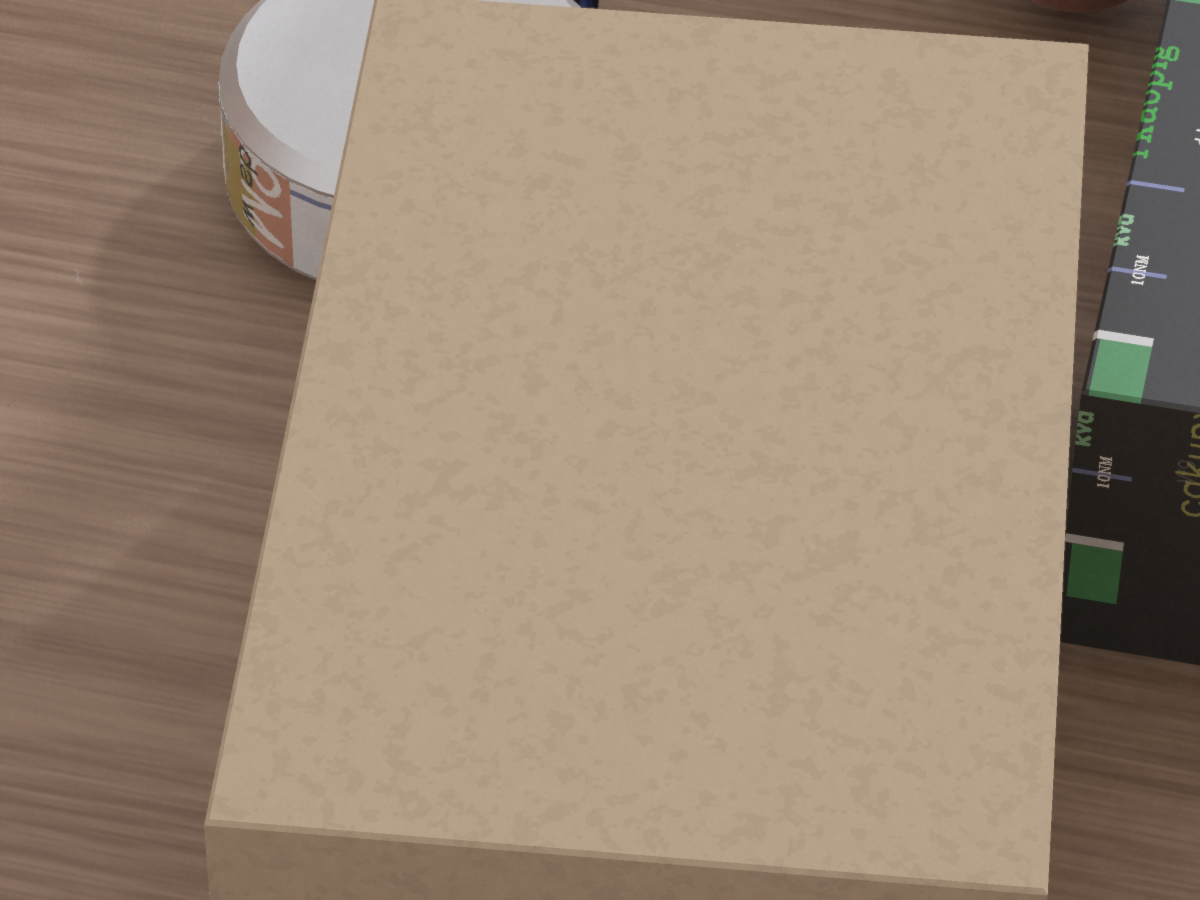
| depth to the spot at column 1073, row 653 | 39.2 inches |
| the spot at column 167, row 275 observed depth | 42.2 inches |
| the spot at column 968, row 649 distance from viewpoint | 34.1 inches |
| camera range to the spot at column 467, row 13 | 38.8 inches |
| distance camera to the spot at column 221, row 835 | 33.0 inches |
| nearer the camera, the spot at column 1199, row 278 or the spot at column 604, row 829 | the spot at column 604, row 829 |
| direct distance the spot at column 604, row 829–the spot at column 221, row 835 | 2.6 inches |
